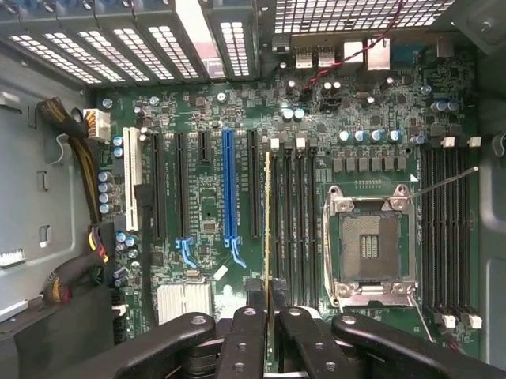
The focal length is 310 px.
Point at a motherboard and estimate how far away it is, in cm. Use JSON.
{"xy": [349, 146], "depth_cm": 26.2}
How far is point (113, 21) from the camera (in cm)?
16.5
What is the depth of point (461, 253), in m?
0.256
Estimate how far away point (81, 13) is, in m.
0.160
